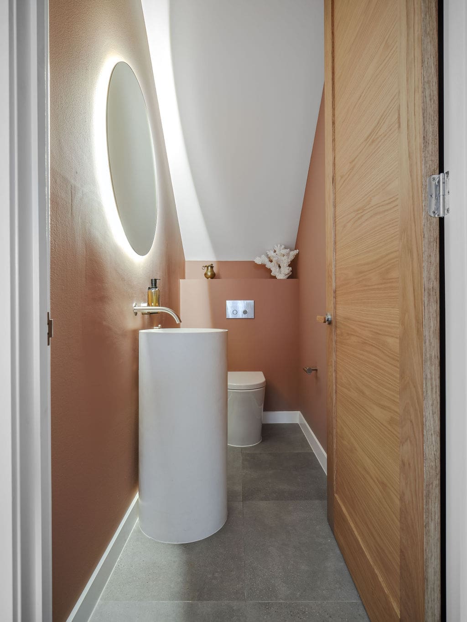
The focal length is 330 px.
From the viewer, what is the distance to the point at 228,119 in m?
2.12

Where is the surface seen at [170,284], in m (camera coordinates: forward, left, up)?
(2.30, 0.43, 0.18)

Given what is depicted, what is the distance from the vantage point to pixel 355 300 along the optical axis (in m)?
1.09

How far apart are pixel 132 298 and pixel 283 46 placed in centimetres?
162

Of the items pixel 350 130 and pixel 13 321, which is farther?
pixel 350 130

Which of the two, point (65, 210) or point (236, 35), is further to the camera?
point (236, 35)

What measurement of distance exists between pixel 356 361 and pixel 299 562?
741mm

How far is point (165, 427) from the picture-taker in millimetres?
1249

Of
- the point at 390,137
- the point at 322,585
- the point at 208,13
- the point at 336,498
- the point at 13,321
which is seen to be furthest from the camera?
the point at 208,13

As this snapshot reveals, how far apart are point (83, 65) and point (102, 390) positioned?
3.34 feet

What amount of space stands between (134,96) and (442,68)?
1.31 meters

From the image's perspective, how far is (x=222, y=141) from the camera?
87.3 inches

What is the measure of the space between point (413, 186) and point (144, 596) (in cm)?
137

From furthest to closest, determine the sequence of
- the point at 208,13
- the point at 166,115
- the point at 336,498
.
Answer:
1. the point at 166,115
2. the point at 208,13
3. the point at 336,498

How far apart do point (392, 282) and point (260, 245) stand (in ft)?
6.69

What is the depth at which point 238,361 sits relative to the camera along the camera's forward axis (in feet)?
8.86

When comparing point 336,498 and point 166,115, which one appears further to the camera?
point 166,115

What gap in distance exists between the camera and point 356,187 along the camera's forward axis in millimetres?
1088

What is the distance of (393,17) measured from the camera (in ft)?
2.67

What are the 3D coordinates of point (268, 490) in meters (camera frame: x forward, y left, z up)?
(1.64, -0.17, -0.88)

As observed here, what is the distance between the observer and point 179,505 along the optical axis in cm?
126

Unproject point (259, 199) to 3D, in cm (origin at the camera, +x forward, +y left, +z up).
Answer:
(252, -19, 84)

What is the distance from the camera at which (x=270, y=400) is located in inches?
105
